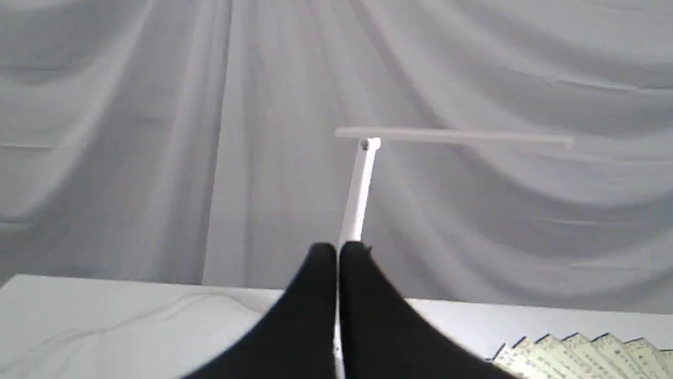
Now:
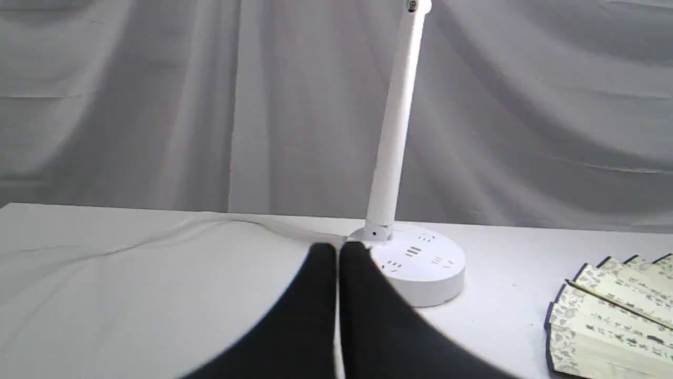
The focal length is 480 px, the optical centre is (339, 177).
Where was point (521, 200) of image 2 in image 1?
[477, 252]
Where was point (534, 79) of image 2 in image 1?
[490, 145]
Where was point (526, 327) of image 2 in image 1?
out of view
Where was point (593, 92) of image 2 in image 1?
[542, 159]
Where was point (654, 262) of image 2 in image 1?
[563, 340]
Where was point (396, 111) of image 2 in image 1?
[352, 222]
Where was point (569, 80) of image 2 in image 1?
[520, 148]
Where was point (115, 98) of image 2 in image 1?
[104, 150]
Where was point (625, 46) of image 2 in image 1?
[569, 120]
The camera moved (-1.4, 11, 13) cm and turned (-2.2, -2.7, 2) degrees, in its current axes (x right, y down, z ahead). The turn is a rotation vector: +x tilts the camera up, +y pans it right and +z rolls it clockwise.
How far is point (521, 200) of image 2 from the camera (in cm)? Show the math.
Same point in image 1: (477, 252)
Lens distortion: small
Without the rotation = (477, 252) rotated by (2.2, 2.7, -2) degrees = (503, 229)
Disparity in y = 229 - 200 = 29 px
Pixels from centre = 229 - 177 = 52 px
Depth = (focal length * move down - pixels from centre * move ahead) / disparity = (480 * 11 - 52 * 13) / 29 = (5280 - 676) / 29 = 4604 / 29 = 158.8 cm
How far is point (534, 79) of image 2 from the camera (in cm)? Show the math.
Same point in image 1: (490, 145)
Lens distortion: small
Without the rotation = (490, 145) rotated by (2.2, 2.7, -2) degrees = (514, 120)
Disparity in y = 120 - 79 = 41 px
Pixels from centre = 120 - 177 = -57 px
Depth = (focal length * move down - pixels from centre * move ahead) / disparity = (480 * 11 - (-57) * 13) / 41 = (5280 - (-741)) / 41 = 6021 / 41 = 146.9 cm
